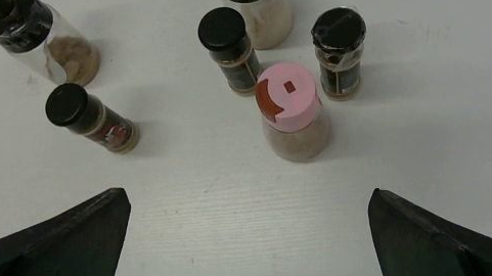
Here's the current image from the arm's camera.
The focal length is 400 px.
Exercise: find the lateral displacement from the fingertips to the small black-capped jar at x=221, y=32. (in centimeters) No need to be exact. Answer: Left 2 centimetres
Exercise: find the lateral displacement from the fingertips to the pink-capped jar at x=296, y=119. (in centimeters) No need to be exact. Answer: Right 4 centimetres
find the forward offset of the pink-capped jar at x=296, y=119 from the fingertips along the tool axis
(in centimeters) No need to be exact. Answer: 13 centimetres
